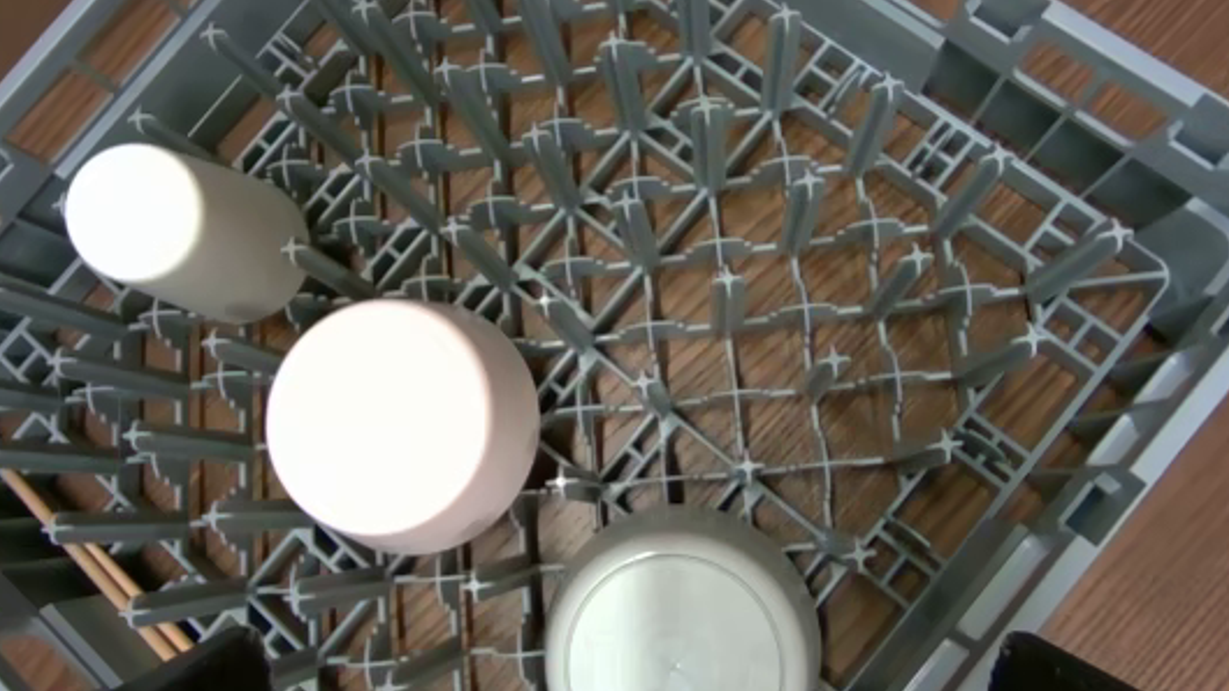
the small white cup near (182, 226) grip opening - 0.06 m
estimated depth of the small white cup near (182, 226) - 0.30 m
